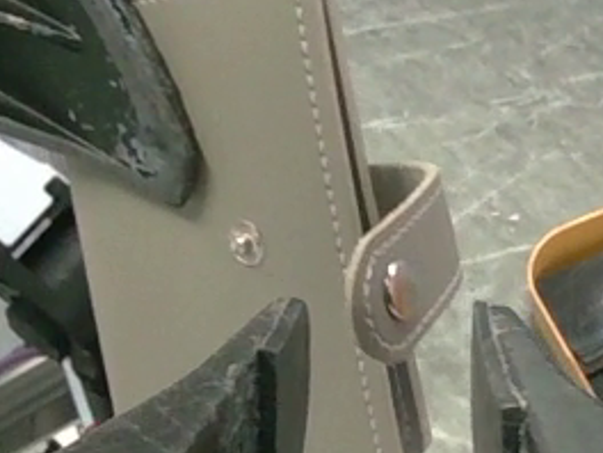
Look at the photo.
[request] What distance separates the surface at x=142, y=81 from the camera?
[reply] Its depth is about 8in.
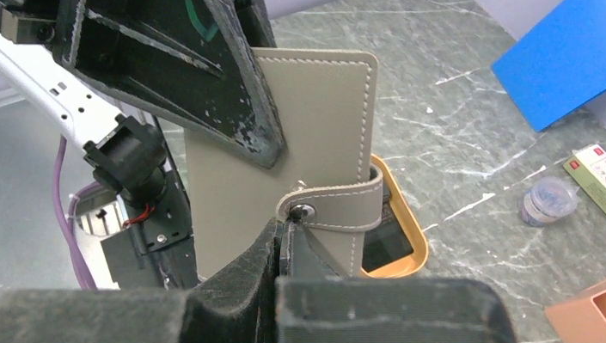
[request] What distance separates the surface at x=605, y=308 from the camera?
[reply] Its depth is about 18in.
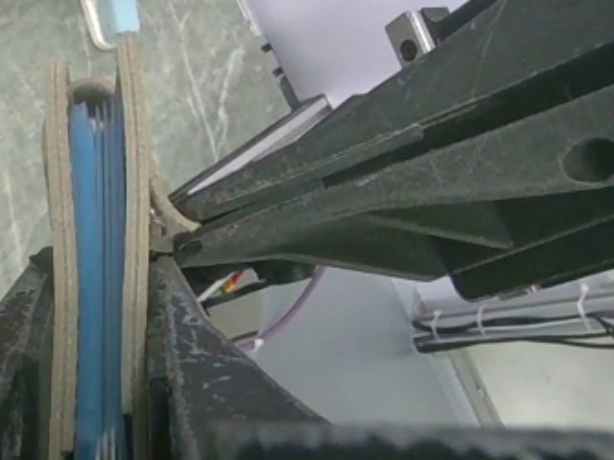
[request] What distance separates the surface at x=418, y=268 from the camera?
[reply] Its depth is about 8in.
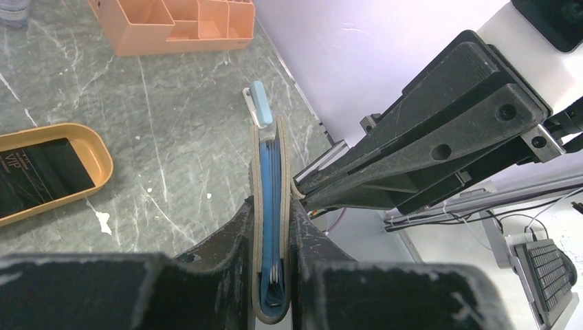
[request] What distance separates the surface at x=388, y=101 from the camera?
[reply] Its depth is about 31in.
